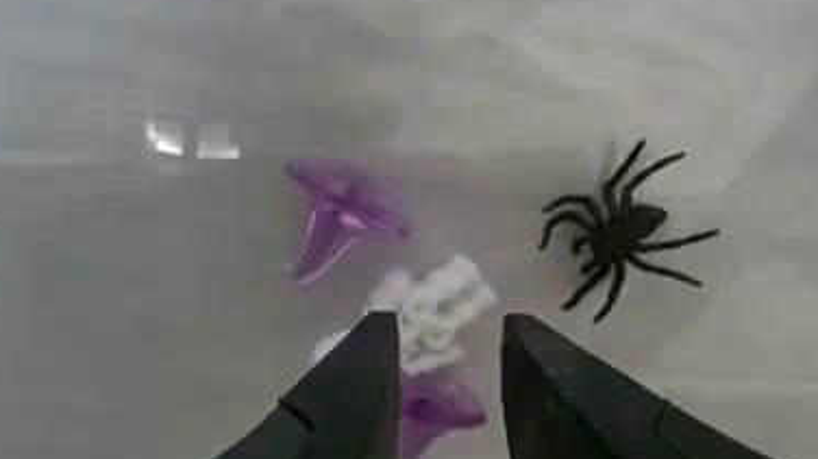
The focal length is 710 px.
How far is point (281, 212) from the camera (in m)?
0.13
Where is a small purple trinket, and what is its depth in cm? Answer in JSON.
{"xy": [355, 212], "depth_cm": 12.8}
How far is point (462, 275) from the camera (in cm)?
13.2
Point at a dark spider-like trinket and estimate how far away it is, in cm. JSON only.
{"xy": [616, 227], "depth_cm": 13.5}
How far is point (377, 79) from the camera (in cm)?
12.4
